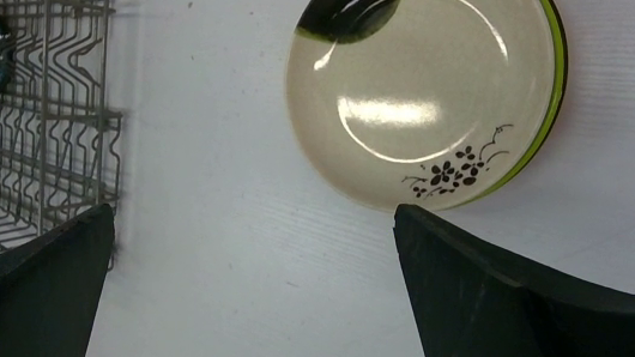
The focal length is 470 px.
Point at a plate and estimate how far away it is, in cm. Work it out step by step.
Position in the image: (425, 72)
Opposite edges: (286, 73), (566, 73)
Apparent size = 566 - 286 = 280 px
Actual size ≈ 15.2 cm
Distance = focal length × actual size / apparent size = 470 × 15.2 / 280 = 25.5 cm
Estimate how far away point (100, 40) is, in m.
0.491
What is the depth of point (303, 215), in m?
0.354
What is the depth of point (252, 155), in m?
0.381
